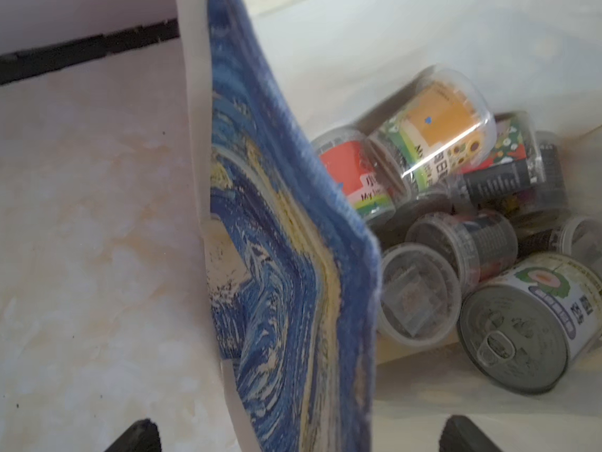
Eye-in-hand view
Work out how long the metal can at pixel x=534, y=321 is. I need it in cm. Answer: 10.9 centimetres.
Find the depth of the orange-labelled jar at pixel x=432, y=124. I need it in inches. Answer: 8.9 inches.
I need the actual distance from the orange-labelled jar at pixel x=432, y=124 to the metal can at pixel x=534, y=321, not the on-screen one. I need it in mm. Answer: 140 millimetres.
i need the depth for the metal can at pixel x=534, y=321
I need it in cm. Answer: 23.6 centimetres.
